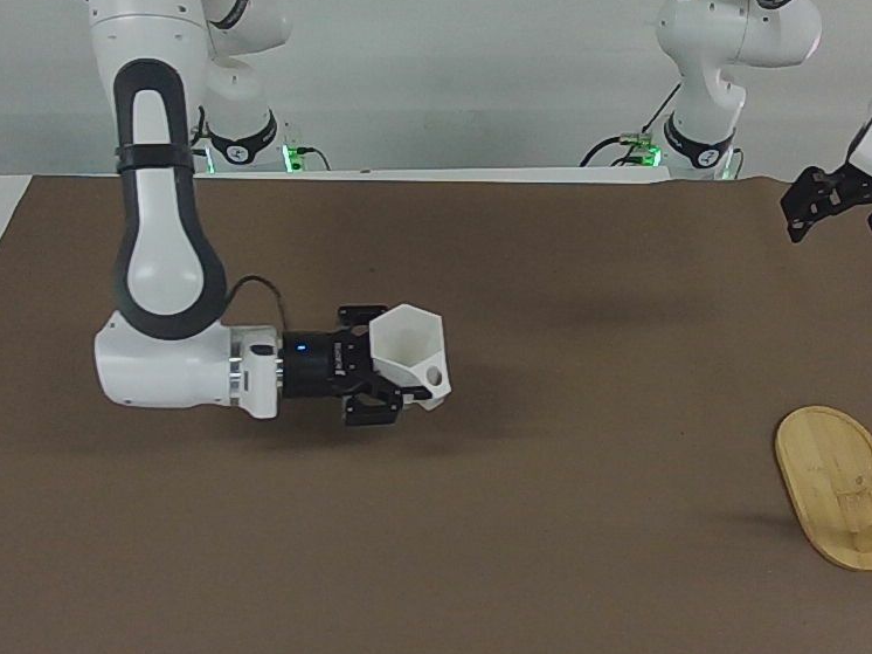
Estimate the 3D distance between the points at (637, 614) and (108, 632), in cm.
60.4
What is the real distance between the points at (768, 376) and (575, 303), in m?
0.292
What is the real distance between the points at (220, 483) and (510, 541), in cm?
37.5
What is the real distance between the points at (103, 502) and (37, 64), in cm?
131.0
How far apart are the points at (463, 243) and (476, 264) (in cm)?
5.1
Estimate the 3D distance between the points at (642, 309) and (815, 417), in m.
0.279
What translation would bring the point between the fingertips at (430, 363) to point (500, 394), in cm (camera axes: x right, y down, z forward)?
9.0, 5.4, 16.0
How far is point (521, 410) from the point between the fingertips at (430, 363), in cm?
20.4
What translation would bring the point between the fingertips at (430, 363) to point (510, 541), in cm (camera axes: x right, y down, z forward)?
9.6, 22.1, 4.2
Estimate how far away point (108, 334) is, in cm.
71.8
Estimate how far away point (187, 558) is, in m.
0.861
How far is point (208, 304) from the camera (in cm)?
65.2
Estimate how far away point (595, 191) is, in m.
1.243
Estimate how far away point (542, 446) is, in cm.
96.0
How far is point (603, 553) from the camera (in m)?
0.876
